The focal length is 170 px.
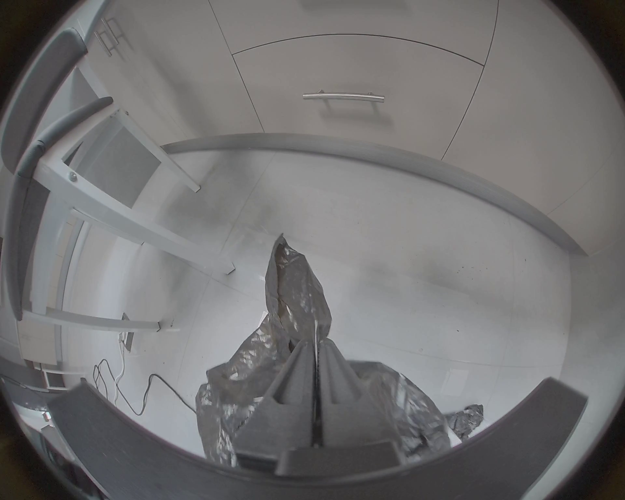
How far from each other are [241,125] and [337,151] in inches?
11.62

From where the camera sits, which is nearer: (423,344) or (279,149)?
(423,344)

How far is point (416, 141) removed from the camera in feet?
0.931

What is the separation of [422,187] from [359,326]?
0.396 meters

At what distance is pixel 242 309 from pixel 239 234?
19.5cm

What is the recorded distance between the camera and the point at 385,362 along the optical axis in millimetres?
288

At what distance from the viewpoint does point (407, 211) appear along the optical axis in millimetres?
386

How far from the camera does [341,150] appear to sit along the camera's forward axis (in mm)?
450

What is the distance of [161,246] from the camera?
0.217m

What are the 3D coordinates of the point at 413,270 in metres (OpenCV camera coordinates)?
(0.225, 0.046, 0.339)

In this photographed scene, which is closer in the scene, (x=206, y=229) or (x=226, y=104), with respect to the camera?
(x=226, y=104)

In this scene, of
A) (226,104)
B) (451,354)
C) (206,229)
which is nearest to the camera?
(451,354)

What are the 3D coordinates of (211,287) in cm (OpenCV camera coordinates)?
(-26.5, 9.8, 39.8)

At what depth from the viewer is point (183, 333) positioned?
0.365 metres

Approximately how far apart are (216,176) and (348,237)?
0.517m

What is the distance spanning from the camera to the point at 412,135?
0.900ft

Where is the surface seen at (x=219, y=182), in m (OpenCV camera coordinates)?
(-0.324, -0.235, 0.524)

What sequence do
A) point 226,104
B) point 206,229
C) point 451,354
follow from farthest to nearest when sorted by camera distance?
point 206,229 → point 226,104 → point 451,354

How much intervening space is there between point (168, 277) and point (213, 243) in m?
0.203

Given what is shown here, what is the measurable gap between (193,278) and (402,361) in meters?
0.559

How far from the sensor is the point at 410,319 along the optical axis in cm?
30.7

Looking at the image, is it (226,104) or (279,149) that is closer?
(226,104)

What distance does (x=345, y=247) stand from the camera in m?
0.380
